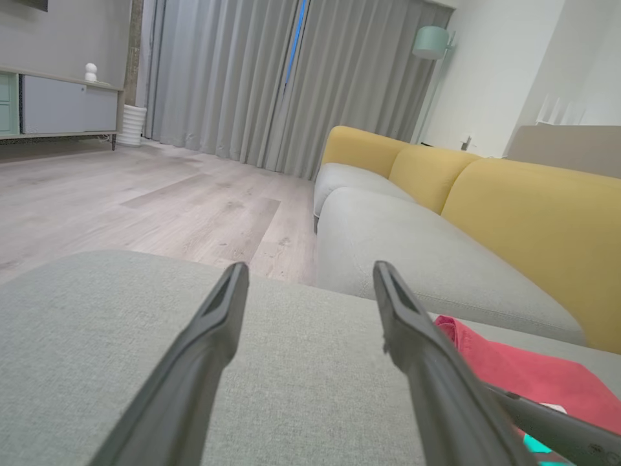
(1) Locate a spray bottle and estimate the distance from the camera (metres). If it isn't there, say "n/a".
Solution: n/a
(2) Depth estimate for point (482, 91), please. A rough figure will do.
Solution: 2.2 metres
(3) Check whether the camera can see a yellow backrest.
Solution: Yes
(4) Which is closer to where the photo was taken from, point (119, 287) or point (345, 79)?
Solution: Point (119, 287)
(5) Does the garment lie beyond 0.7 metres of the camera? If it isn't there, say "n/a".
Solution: No
